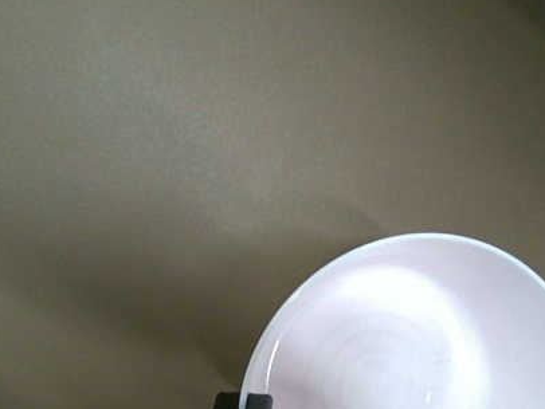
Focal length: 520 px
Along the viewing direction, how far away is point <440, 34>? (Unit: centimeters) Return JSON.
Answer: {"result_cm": 28}
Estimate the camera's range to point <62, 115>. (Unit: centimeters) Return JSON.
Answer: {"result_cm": 26}
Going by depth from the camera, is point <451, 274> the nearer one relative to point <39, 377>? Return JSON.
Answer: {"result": true}
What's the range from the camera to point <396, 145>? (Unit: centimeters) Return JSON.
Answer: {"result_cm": 28}
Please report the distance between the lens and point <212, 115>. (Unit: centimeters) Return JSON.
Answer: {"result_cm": 27}
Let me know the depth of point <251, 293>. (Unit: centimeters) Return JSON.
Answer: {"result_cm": 27}
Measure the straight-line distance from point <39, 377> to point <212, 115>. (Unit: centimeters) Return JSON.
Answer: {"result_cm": 16}
